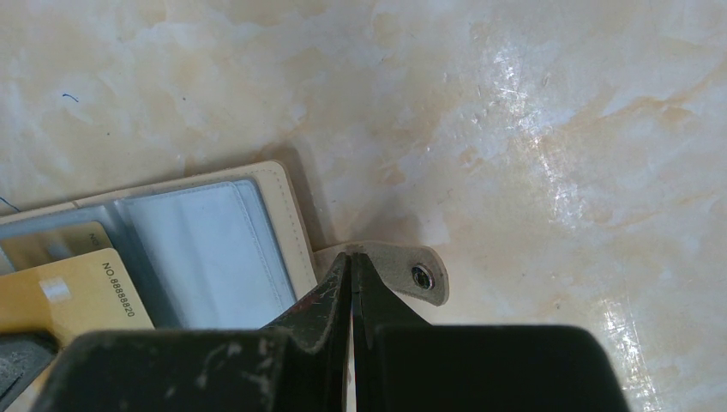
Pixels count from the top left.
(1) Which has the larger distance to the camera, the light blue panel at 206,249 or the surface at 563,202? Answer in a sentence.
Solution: In this photo, of the light blue panel at 206,249 and the surface at 563,202, the more distant one is the light blue panel at 206,249.
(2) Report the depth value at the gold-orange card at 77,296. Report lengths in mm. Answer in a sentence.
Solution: Relative to the camera, the gold-orange card at 77,296 sits at a depth of 147 mm.
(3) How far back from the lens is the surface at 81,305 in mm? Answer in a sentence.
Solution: Seen from the camera, the surface at 81,305 lies at a depth of 148 mm.
